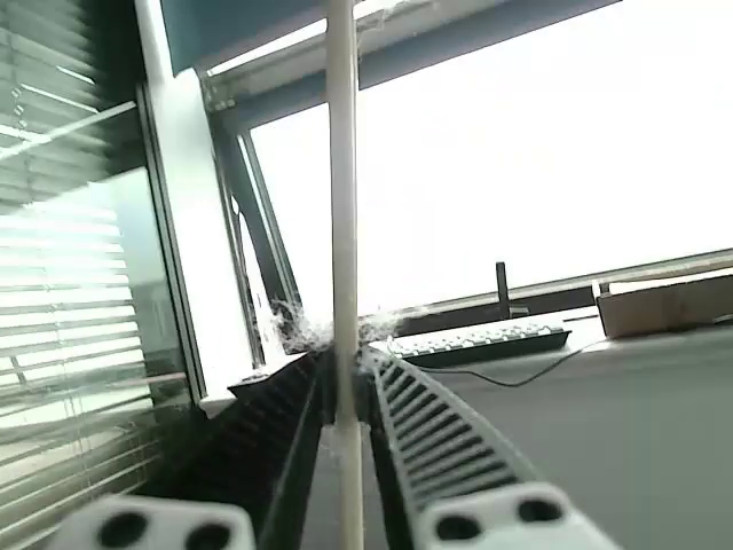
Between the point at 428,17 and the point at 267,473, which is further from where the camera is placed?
the point at 428,17

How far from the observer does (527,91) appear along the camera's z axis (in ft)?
3.118

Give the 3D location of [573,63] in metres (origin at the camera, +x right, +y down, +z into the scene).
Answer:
(0.383, -0.363, 0.928)

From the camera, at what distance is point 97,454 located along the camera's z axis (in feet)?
2.168

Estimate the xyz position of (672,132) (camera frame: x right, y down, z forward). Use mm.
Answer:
(550, -237, 909)

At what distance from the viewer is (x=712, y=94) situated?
882 millimetres

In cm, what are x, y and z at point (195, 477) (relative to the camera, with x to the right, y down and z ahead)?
(-2.8, 3.6, 8.9)

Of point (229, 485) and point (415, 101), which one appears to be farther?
point (415, 101)

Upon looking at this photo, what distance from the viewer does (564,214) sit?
0.958m

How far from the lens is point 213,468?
0.091 metres

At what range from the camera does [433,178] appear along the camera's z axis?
0.999 metres

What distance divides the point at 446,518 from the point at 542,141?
3.195ft

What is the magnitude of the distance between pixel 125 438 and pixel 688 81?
3.448 ft

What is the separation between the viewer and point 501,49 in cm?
94.9

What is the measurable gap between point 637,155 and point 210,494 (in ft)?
3.339

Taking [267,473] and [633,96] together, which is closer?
[267,473]

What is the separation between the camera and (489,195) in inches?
38.61

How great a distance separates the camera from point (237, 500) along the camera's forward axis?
0.275ft

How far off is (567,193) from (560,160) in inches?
2.35

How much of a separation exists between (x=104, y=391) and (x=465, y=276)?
25.57 inches

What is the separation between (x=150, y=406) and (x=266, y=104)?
612 millimetres
